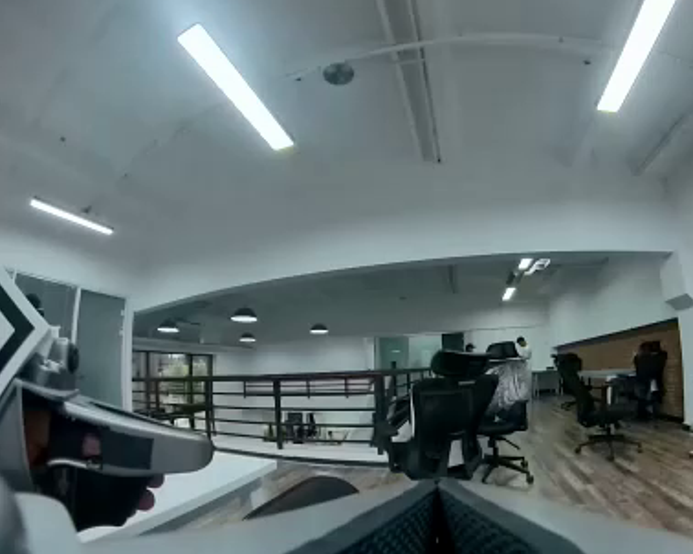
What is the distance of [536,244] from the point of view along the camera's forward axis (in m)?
2.506

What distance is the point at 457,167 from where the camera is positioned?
317.4cm

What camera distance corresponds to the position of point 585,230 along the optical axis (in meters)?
2.312

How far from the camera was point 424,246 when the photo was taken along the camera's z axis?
119.88 inches

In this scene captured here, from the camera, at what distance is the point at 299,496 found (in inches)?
16.91

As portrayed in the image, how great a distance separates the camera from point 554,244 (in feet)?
7.936

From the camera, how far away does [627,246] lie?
204.2 cm
